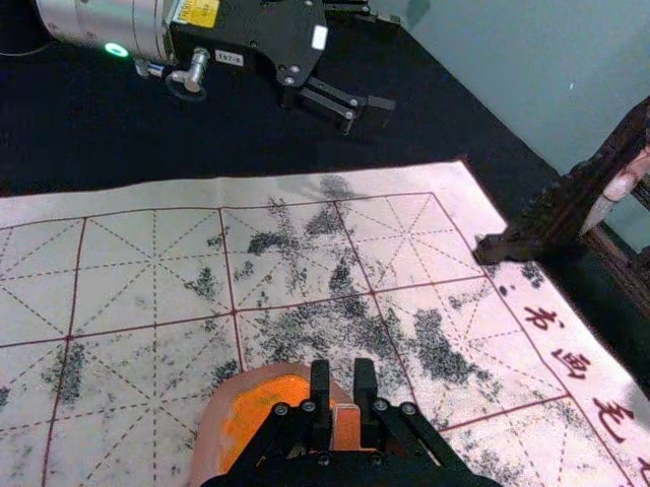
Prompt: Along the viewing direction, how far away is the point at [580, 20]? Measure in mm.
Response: 384

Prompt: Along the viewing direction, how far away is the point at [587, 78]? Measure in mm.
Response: 383

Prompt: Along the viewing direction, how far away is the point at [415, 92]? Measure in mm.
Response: 506

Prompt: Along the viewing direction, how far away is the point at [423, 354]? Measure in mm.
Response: 259

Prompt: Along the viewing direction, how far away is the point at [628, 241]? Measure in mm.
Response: 358

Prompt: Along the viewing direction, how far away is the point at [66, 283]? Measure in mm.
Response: 262

